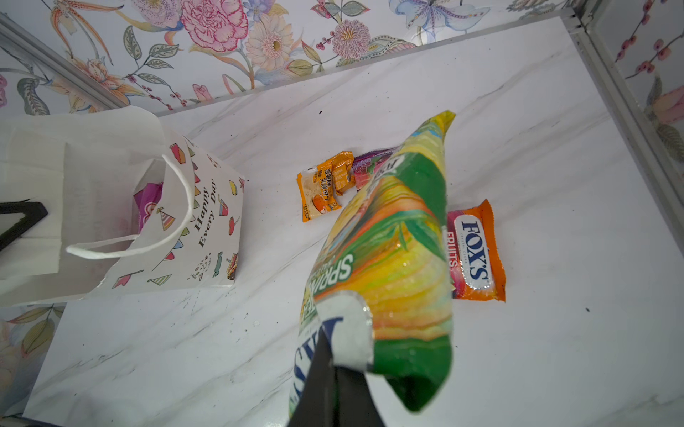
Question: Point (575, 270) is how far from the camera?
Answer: Around 31.6 cm.

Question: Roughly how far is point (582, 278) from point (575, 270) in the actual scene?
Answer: Around 1.1 cm.

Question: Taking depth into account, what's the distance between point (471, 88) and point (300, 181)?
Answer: Around 37.0 cm.

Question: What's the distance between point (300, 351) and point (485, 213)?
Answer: Around 33.9 cm.

